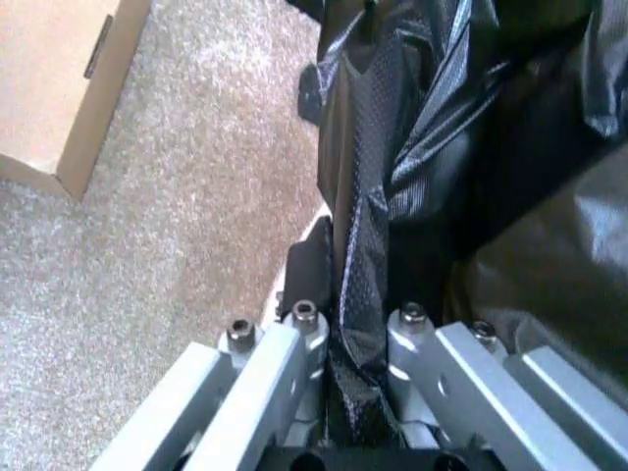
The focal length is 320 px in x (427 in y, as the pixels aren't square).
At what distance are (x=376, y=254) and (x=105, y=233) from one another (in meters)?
0.290

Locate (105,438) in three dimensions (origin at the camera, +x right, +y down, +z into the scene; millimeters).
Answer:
(-177, 129, 270)

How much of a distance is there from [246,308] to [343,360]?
25.2cm

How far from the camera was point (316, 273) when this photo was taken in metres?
0.110

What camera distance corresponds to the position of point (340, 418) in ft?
0.299

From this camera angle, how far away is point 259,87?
37.5 centimetres

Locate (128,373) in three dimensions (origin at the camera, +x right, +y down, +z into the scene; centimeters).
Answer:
(-16.5, 9.2, 28.3)

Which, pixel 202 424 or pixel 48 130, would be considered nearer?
pixel 202 424

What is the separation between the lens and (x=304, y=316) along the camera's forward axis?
92mm

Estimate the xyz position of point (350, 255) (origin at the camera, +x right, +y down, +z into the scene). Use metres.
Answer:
(0.012, 0.004, 0.095)

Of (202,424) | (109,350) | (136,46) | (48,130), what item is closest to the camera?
(202,424)

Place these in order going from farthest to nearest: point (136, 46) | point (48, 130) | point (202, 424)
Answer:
point (136, 46)
point (48, 130)
point (202, 424)

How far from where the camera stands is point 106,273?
11.38 inches

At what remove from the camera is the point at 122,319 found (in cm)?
28.8

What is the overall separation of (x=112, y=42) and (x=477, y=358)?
333 millimetres

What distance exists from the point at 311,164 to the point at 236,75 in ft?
0.379

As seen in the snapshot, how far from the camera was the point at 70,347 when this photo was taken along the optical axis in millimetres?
271

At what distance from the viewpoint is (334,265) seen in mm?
104

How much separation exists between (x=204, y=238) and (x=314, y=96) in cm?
19.1

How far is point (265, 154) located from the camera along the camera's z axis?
1.201 feet

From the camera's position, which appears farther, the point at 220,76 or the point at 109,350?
the point at 220,76

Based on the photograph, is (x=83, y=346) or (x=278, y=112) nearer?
(x=83, y=346)
